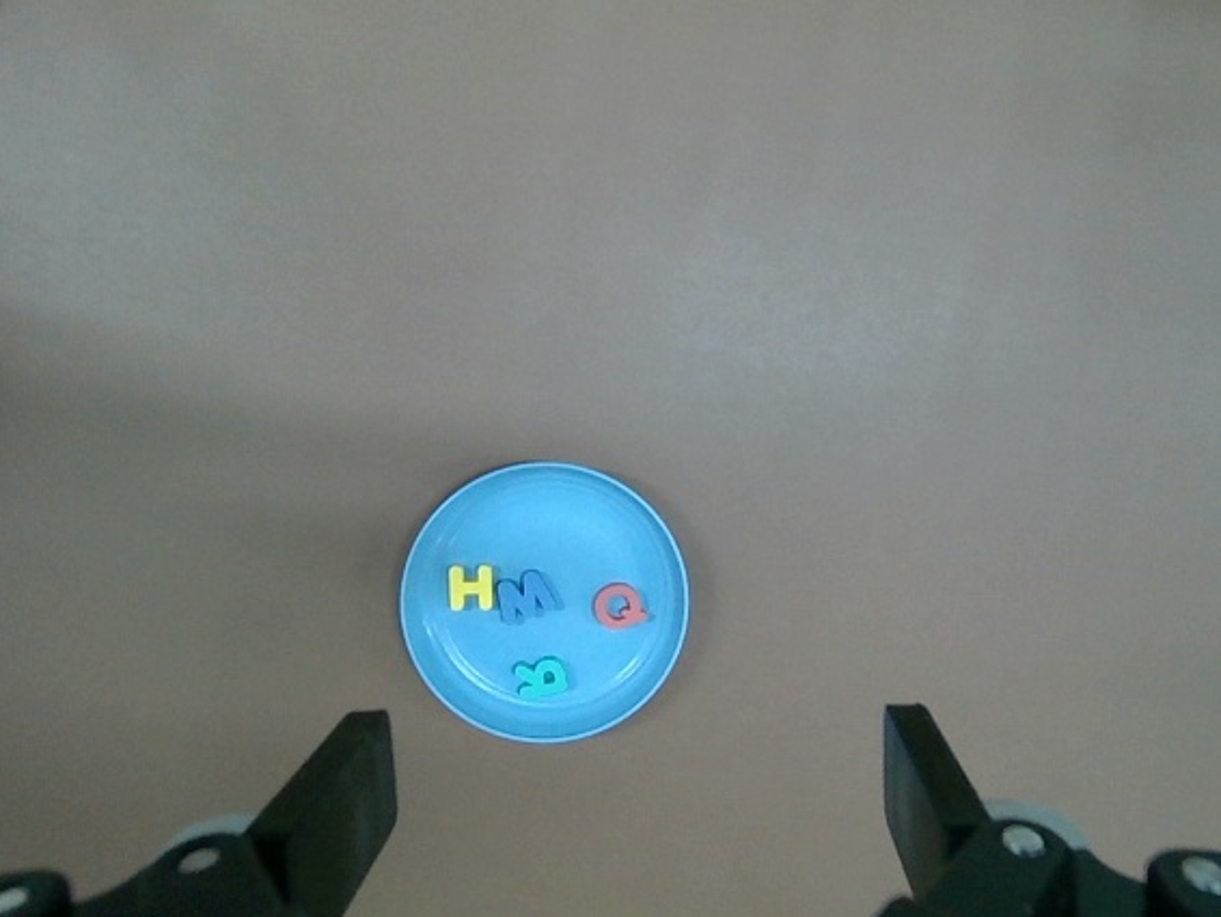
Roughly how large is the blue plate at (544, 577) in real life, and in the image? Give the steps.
Real span ≈ 19.7 cm
Edges: (402, 601), (687, 601)
Span in pixels = 687 − 402 = 285 px
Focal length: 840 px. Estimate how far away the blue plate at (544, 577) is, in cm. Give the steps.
Depth = focal length × real span / span in pixels = 840 × 19.7 / 285 = 58.1 cm
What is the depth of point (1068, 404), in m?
0.618
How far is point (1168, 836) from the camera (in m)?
0.645
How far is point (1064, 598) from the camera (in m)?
0.627
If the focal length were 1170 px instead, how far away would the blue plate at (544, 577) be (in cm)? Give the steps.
Depth = focal length × real span / span in pixels = 1170 × 19.7 / 285 = 80.9 cm
